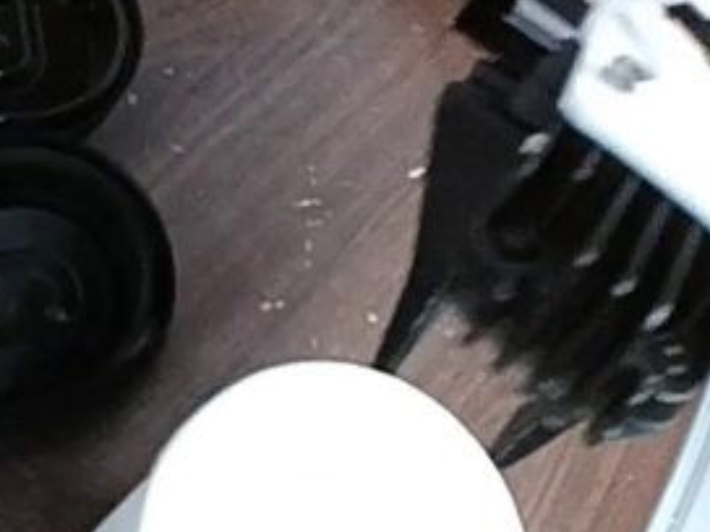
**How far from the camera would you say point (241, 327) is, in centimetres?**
29.5 cm.

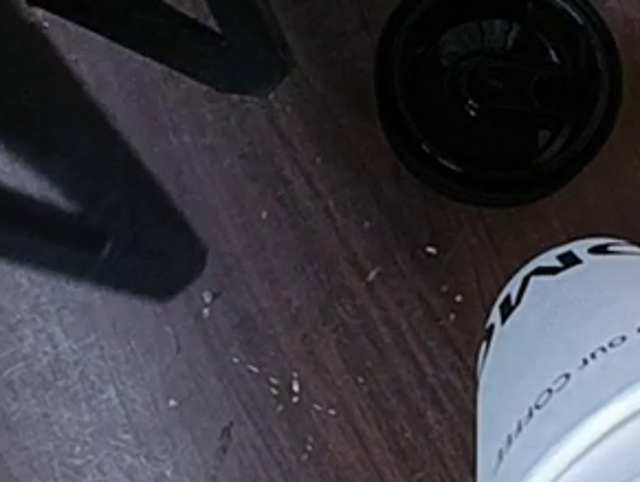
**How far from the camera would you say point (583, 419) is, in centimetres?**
8.6 cm.

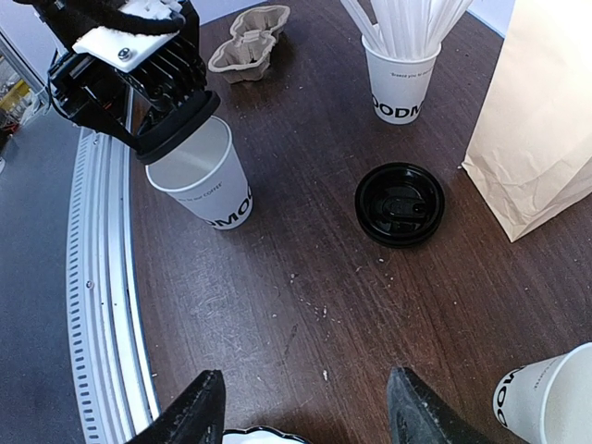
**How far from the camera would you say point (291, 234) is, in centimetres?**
33.5 cm.

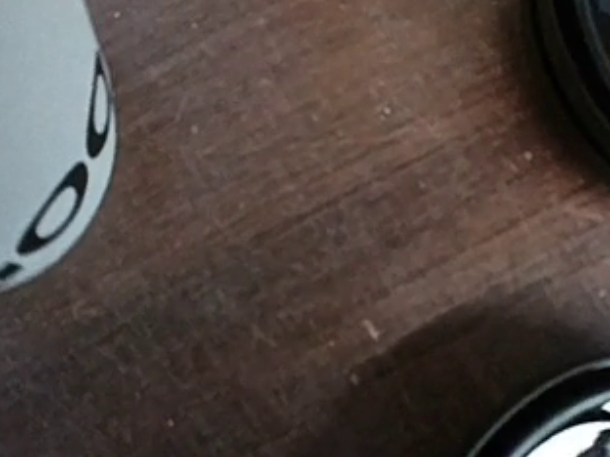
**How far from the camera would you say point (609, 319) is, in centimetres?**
13.3 cm.

